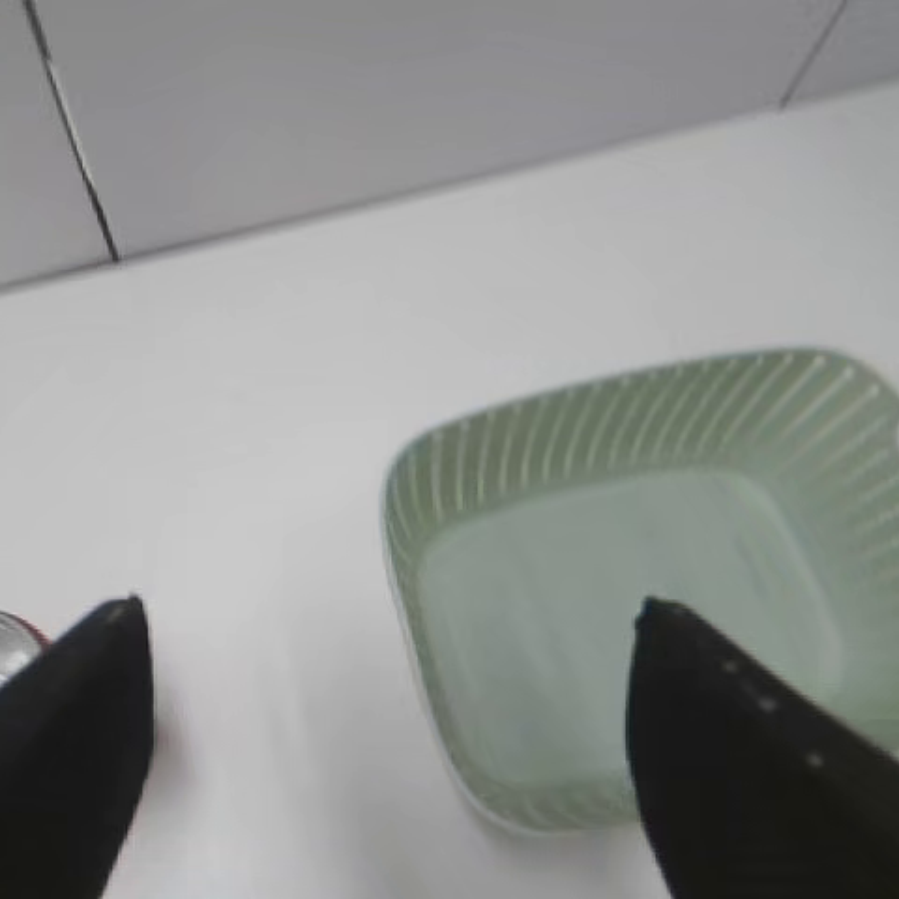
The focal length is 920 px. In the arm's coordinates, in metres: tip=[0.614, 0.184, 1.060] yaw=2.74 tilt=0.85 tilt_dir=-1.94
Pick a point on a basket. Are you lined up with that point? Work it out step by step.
Basket: at (744, 487)
Spot straight below the gripper: (398, 823)
Gap right in the image ~ 0.171 m
Gap up in the image ~ 0.154 m
Image right, in the arm's axes = (cos(yaw), sin(yaw)) = (cos(2.74), sin(2.74)) = (-0.920, 0.391)
Image up, in the arm's axes = (-sin(yaw), cos(yaw)) = (-0.391, -0.920)
Move = gap right * image right + gap up * image up = 0.171 * (-0.920, 0.391) + 0.154 * (-0.391, -0.920) = (-0.218, -0.075) m
Goal = tip + move = (0.614, 0.184) + (-0.218, -0.075) = (0.396, 0.109) m
Length of the move = sqrt((-0.218)**2 + (-0.075)**2) = 0.231 m
Lined up (within 0.02 m)? 0.231 >= 0.02, so no
